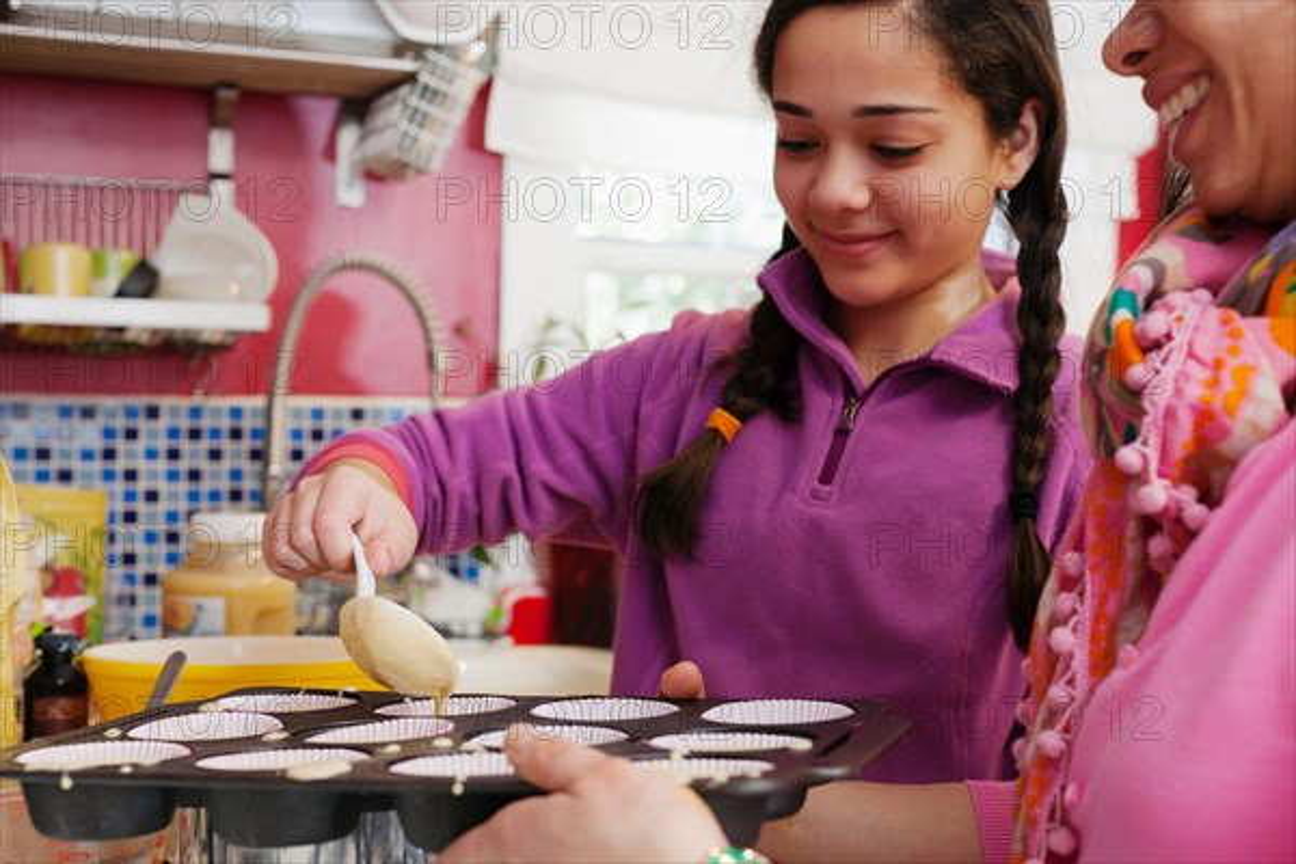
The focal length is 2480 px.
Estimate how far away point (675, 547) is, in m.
1.721
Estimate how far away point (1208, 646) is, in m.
1.199
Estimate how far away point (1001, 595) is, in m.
1.636
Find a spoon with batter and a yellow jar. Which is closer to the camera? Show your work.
Spoon with batter: at (394, 640), depth ≈ 144.5 cm
Yellow jar: at (225, 582), depth ≈ 214.0 cm
Compare the depths: 144.5 < 214.0
Closer: spoon with batter
